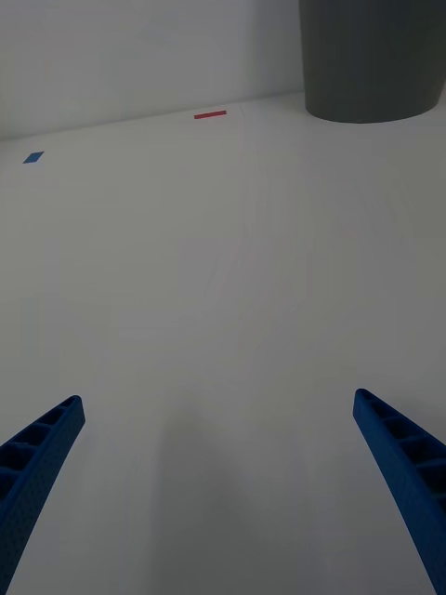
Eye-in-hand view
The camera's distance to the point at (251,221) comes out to 12 inches.
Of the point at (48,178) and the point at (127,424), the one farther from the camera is the point at (48,178).
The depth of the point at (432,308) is 8 inches.
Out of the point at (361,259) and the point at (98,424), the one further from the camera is the point at (361,259).
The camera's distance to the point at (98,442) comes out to 7 inches.
